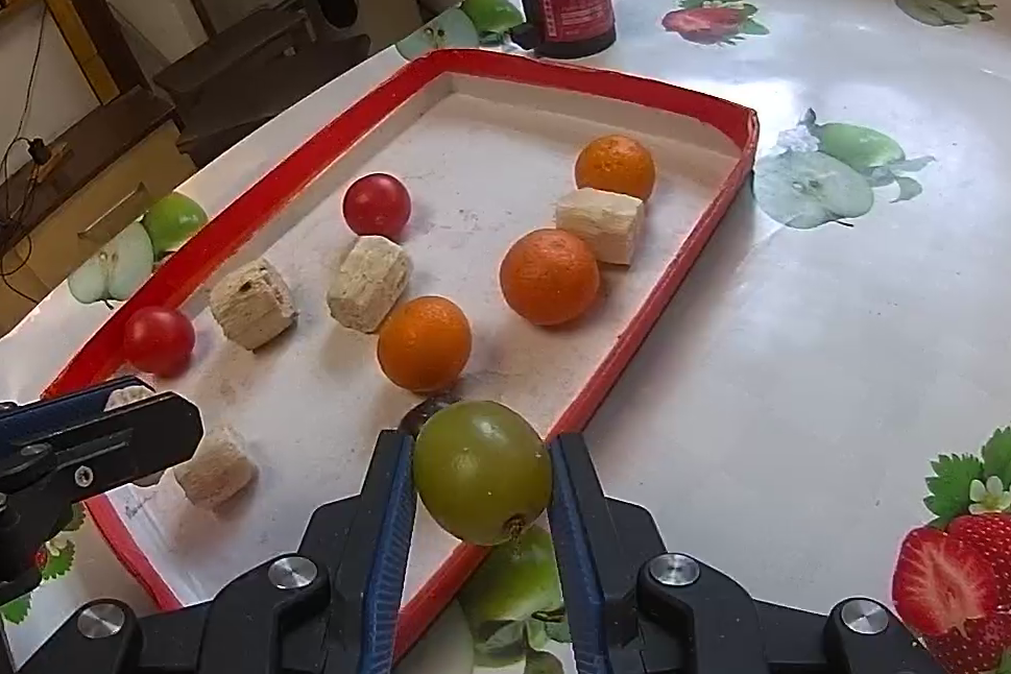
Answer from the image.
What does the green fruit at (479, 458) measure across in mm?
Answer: 23 millimetres
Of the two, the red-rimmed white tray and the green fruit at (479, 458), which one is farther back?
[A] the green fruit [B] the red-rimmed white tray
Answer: [B] the red-rimmed white tray
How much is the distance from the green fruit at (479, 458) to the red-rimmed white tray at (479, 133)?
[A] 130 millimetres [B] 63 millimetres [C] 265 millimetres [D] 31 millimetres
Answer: [C] 265 millimetres
